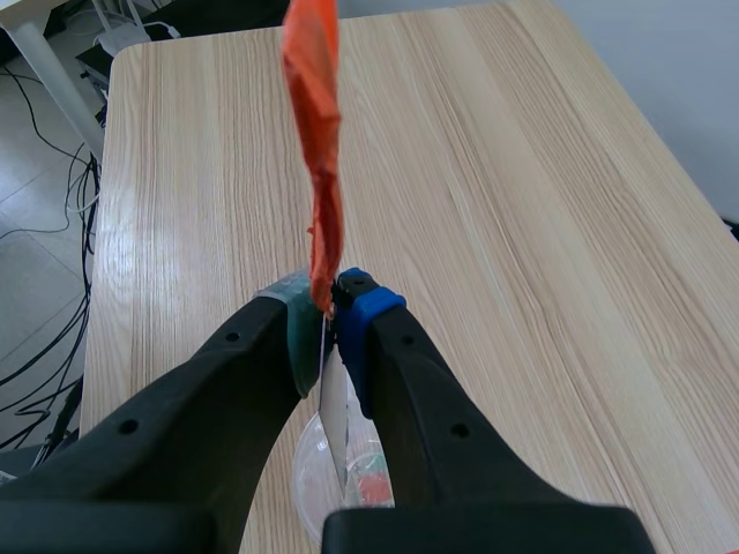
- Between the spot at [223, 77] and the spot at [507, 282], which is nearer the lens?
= spot at [507, 282]
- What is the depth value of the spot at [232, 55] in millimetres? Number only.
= 563
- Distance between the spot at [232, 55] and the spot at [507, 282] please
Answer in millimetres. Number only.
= 439
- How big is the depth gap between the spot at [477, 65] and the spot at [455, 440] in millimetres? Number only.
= 494
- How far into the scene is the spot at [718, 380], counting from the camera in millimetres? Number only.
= 364
